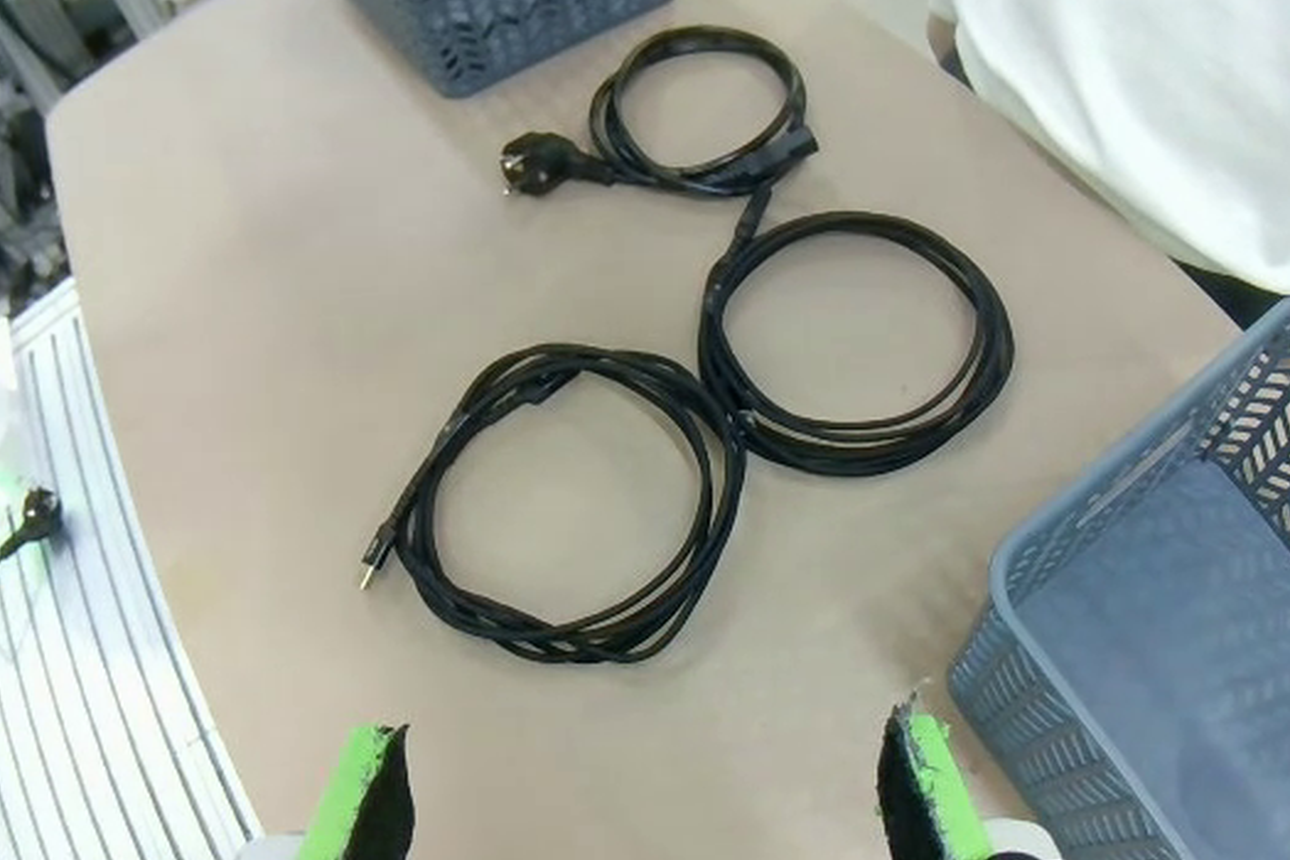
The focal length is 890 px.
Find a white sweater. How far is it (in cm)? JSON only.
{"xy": [1219, 47], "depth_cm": 36.1}
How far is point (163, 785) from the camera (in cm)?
54.1
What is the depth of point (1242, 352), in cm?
30.2
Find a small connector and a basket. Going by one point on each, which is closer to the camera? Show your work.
Small connector: at (541, 163), depth ~ 50.6 cm
Basket: at (1197, 674), depth ~ 36.5 cm
Compare the depths: 36.5 < 50.6
Closer to the camera: basket
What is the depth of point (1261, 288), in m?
0.453
